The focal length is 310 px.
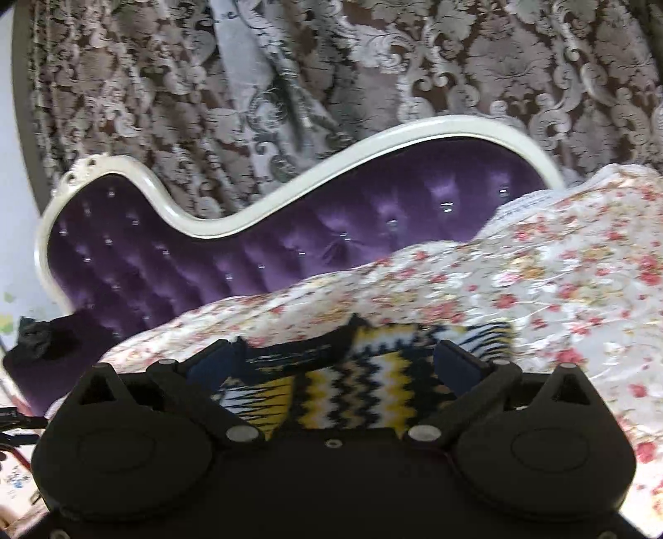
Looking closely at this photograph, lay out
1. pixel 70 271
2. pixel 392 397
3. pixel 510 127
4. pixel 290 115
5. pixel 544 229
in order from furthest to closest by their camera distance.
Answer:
pixel 70 271 > pixel 290 115 > pixel 510 127 > pixel 544 229 > pixel 392 397

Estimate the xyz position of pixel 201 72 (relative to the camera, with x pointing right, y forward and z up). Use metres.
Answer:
(-0.263, 0.474, 0.394)

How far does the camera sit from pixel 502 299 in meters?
0.270

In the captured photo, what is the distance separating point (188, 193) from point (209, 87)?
247mm

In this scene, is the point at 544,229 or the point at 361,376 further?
the point at 544,229

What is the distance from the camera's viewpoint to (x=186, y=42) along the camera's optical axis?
43.9 centimetres

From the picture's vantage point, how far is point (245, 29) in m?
0.397

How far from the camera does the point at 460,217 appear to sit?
45.5 centimetres

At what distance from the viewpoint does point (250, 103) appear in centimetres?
47.8

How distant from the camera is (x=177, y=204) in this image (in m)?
0.669

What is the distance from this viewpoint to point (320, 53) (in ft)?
1.514

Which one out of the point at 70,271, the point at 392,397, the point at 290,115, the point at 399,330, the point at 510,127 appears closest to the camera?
the point at 392,397

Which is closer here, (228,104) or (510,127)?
(510,127)

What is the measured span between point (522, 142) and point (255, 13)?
460 millimetres

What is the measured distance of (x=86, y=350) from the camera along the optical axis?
578 millimetres

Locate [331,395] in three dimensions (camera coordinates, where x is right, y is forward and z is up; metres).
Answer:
(-0.004, 0.238, -0.099)

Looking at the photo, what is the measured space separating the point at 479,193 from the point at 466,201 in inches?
0.98

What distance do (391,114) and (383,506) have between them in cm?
53.9

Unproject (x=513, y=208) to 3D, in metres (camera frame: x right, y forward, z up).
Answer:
(0.272, 0.414, 0.100)

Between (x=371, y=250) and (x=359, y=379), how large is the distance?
29.9 cm

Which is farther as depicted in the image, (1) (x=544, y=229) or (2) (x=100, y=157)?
(2) (x=100, y=157)

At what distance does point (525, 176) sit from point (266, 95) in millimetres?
457

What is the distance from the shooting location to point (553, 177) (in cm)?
41.1
